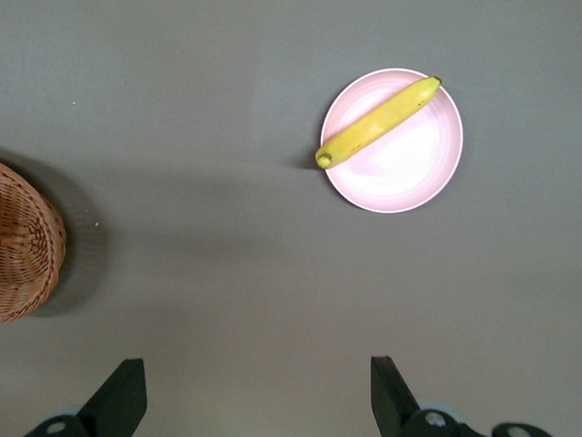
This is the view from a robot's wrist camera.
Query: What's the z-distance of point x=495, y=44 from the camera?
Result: 529 millimetres
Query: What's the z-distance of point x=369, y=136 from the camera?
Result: 510 millimetres
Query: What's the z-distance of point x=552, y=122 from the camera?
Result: 551 millimetres
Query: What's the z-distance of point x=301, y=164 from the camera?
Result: 563 millimetres
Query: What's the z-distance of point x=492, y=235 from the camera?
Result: 585 millimetres
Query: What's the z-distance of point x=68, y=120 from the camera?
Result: 547 millimetres
